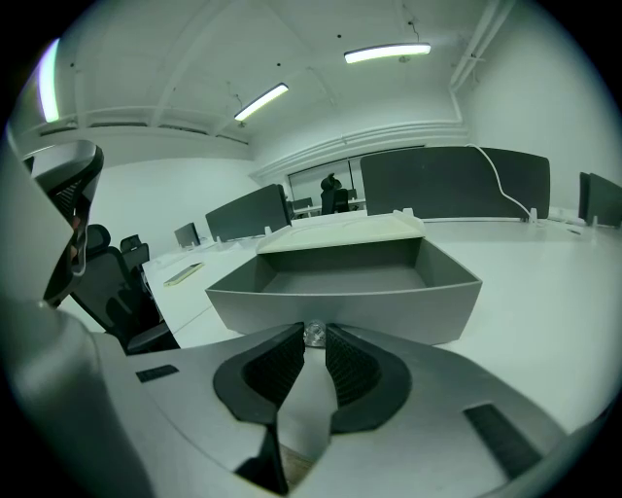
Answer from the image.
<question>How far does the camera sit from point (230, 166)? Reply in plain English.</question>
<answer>Close to 3.17 m.</answer>
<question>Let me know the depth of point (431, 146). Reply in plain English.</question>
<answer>Maybe 2.27 m.</answer>
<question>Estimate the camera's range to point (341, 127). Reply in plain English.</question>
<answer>Maybe 2.74 m.</answer>
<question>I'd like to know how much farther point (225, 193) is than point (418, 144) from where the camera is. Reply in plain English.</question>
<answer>My estimate is 0.73 m.</answer>
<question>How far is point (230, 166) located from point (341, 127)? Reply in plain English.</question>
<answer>Somewhere around 2.86 m.</answer>
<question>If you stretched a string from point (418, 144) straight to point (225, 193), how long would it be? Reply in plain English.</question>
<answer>Best guess: 4.54 m.</answer>
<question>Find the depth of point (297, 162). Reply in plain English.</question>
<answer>Approximately 3.42 m.</answer>
